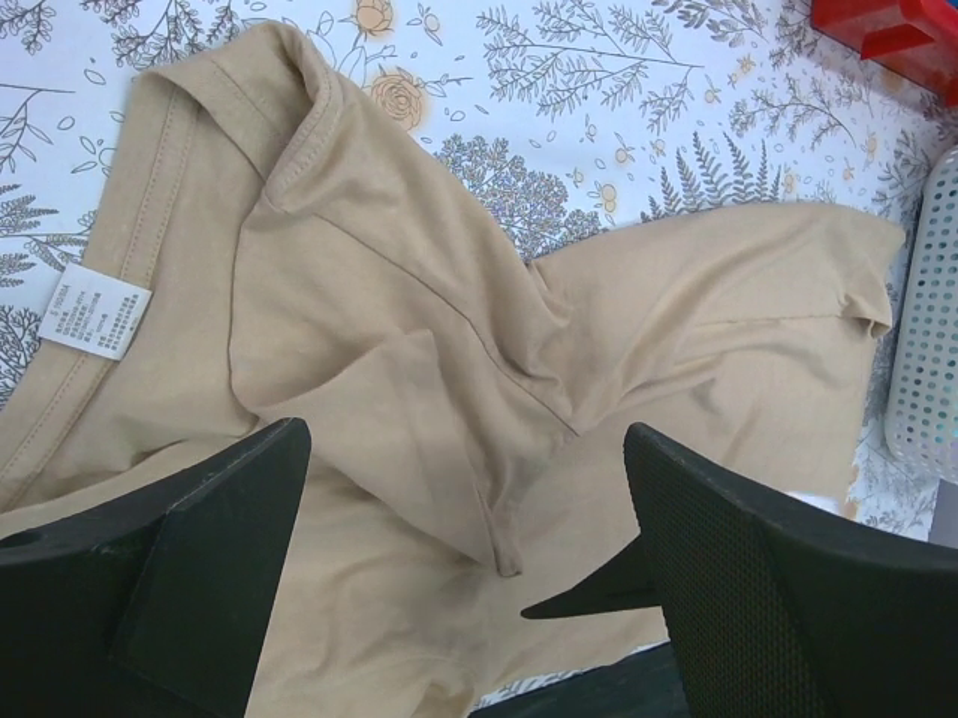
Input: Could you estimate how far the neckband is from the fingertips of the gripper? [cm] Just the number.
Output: 16.1
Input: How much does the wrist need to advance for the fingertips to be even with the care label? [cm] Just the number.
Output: 7.7
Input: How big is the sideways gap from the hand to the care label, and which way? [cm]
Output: 14.5 left
